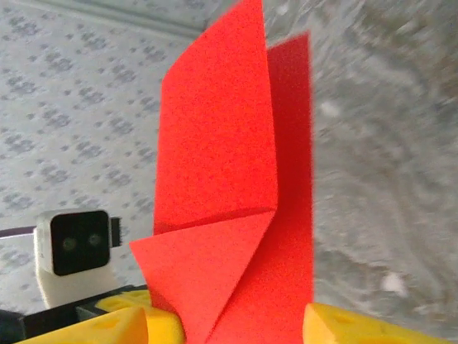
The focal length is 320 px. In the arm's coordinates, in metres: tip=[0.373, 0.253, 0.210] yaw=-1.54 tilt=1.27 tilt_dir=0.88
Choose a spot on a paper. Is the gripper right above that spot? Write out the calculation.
Paper: pixel (230, 182)
Going straight down, the gripper lands: right of the image
Gap right in the image ≈ -0.036 m
Gap up in the image ≈ 0.054 m
Image right, in the arm's axes = (cos(yaw), sin(yaw)) = (cos(-1.54), sin(-1.54)) = (0.031, -1.000)
Image up, in the arm's axes = (-sin(yaw), cos(yaw)) = (1.000, 0.031)
Move = gap right × image right + gap up × image up = -0.036 × (0.031, -1.000) + 0.054 × (1.000, 0.031) = (0.053, 0.038) m
New position = tip + move = (0.373, 0.253) + (0.053, 0.038) = (0.426, 0.291) m
Distance to move = √(0.053² + 0.038²) = 0.065 m
Lined up (within 0.02 m)? 0.065 ≥ 0.02, so no
